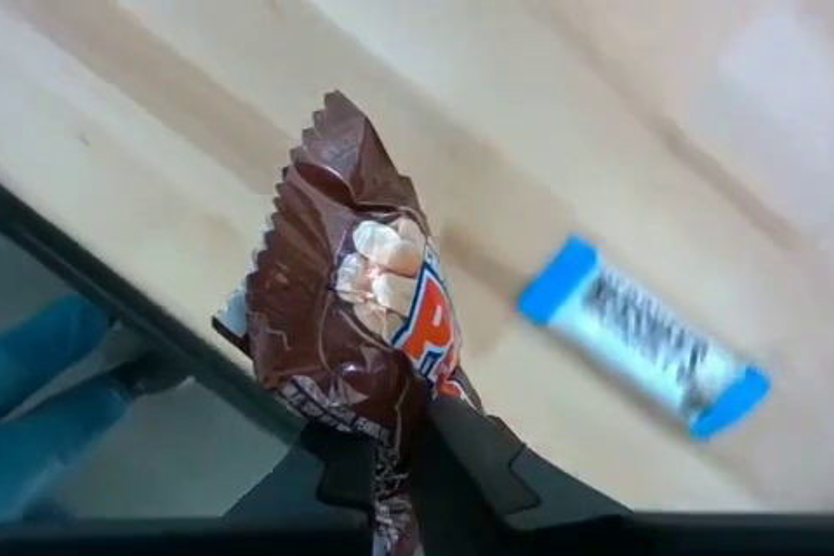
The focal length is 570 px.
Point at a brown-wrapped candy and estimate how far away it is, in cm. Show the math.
Position in the image: (339, 318)
Edge pixels: (276, 393), (440, 270)
Apparent size = √((440 − 276)² + (393 − 270)²) = 205 px
Real size ≈ 3.2 cm
Distance = focal length × real size ÷ apparent size = 570 × 3.2 ÷ 205 = 8.9 cm
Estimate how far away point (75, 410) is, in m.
0.963
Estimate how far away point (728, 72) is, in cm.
18.6
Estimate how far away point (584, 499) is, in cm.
6.1
